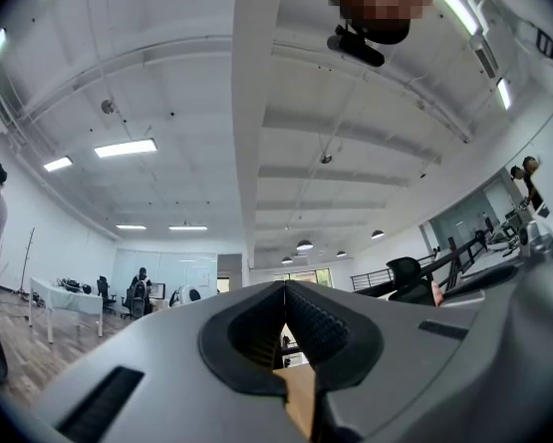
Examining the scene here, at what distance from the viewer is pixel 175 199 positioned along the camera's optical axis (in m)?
4.258

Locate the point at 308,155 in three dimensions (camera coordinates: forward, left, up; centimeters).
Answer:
(329.6, -74.6, 156.4)

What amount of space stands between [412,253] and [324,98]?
6.263 m

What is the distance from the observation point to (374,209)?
5.579 m

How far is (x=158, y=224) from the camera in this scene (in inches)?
207.95

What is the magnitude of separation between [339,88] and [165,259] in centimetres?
692.6

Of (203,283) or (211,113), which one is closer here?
(211,113)

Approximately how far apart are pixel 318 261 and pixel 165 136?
7.672 metres

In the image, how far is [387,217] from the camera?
18.848 ft

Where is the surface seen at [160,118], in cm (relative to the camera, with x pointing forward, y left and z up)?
(199.5, 212.4, 181.0)

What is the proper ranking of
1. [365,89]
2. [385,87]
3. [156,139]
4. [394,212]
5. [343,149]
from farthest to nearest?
[394,212] > [343,149] > [156,139] > [365,89] > [385,87]

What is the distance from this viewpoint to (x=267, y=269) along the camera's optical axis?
297.09 inches

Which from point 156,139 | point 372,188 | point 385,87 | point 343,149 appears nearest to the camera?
point 385,87

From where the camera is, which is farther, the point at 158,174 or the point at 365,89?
the point at 158,174

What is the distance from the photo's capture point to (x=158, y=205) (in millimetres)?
4435

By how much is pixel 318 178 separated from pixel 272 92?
249.7 cm

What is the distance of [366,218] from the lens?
6438 millimetres

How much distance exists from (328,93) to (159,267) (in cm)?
692.2

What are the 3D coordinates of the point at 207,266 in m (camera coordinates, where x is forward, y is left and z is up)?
(5.220, 2.512, -1.678)

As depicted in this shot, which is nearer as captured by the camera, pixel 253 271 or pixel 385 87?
pixel 385 87

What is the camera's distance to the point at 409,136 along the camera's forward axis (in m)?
2.574

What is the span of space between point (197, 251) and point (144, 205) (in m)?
2.525

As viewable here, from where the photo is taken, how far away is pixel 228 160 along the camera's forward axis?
3.201 meters
